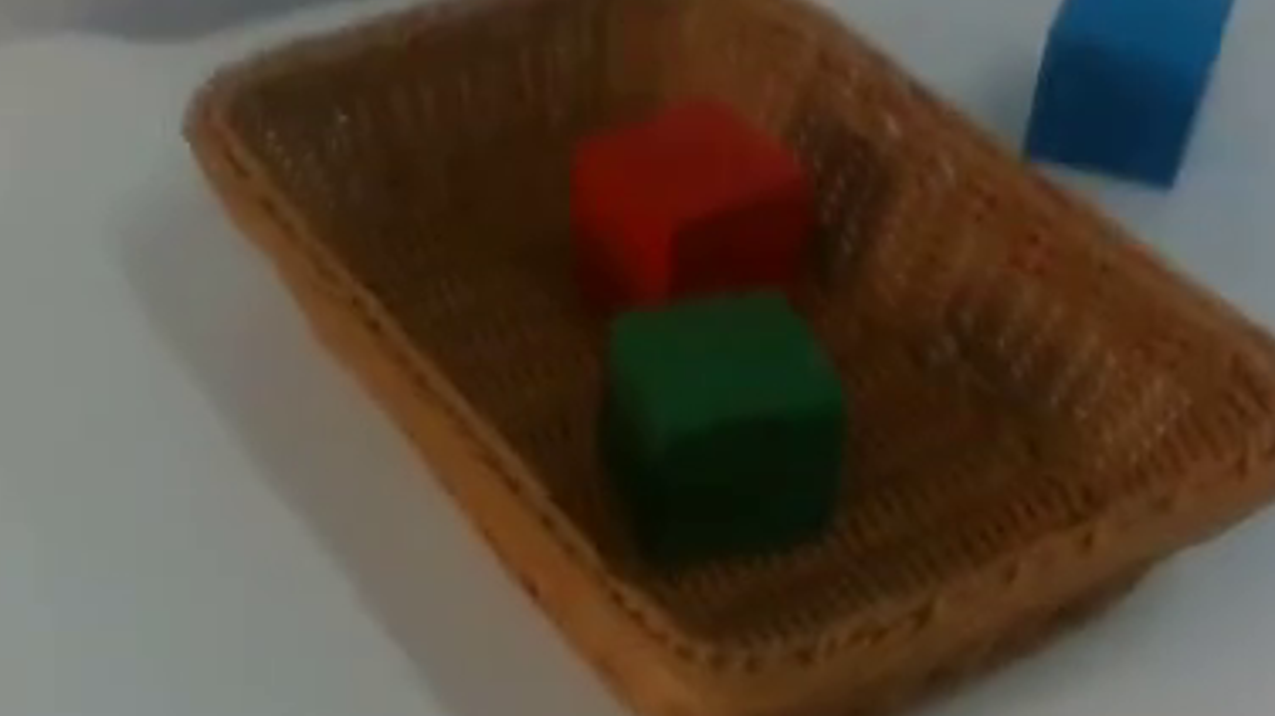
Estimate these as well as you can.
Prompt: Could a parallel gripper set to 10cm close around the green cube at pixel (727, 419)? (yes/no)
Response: Yes

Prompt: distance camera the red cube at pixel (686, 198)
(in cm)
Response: 57.5cm

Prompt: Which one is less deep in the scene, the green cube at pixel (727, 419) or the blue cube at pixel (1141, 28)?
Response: The green cube

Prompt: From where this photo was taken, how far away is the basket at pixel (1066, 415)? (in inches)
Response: 22.2in

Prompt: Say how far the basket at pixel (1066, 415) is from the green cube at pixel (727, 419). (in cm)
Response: 11.3cm

